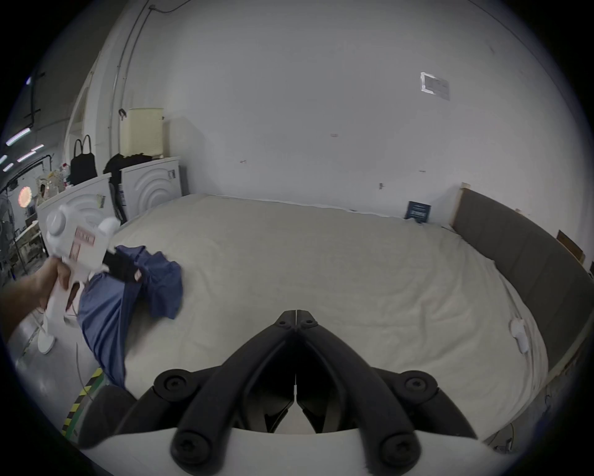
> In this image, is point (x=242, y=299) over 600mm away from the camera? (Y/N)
N
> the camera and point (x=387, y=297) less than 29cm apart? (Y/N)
N
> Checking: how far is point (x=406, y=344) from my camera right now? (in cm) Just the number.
28.3
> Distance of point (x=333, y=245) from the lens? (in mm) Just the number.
640
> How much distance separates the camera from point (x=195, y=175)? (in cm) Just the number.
134.1
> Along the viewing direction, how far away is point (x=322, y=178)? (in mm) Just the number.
1113
